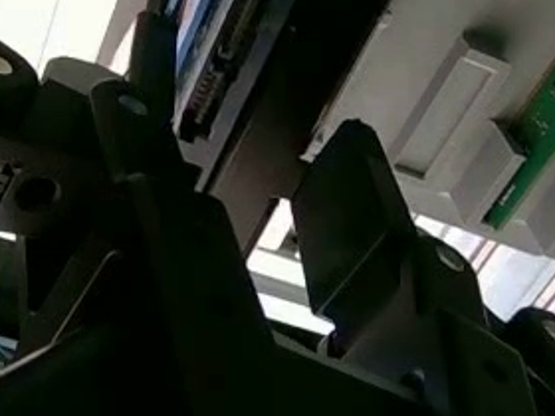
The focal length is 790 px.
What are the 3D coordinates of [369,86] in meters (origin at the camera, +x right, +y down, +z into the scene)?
(0.033, -0.045, 0.292)

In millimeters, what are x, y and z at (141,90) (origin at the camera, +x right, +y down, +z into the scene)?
(-22, -19, 126)

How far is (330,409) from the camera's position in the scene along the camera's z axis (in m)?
0.085

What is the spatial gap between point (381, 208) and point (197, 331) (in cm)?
6.2

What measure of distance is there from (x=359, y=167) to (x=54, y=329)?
6.6 cm

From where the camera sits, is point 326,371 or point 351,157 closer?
point 326,371

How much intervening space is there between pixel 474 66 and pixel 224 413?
0.236m

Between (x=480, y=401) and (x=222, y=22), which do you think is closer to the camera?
(x=480, y=401)

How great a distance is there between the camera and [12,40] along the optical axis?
282mm

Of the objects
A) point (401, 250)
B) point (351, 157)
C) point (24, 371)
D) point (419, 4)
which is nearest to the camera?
point (24, 371)

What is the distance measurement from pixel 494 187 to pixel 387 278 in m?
0.184

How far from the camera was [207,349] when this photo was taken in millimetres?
76

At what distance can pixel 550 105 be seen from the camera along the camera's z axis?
0.289 m

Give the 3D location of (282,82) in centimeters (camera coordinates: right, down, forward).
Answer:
(0.1, -2.1, 12.9)

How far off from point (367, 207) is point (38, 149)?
0.058 m

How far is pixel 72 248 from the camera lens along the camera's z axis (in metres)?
0.109

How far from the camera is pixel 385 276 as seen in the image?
0.124 metres

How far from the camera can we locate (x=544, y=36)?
0.941 ft

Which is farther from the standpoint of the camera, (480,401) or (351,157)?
(351,157)

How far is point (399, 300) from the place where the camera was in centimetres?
11.6

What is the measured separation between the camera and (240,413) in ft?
0.233

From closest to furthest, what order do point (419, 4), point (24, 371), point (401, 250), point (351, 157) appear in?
1. point (24, 371)
2. point (401, 250)
3. point (351, 157)
4. point (419, 4)
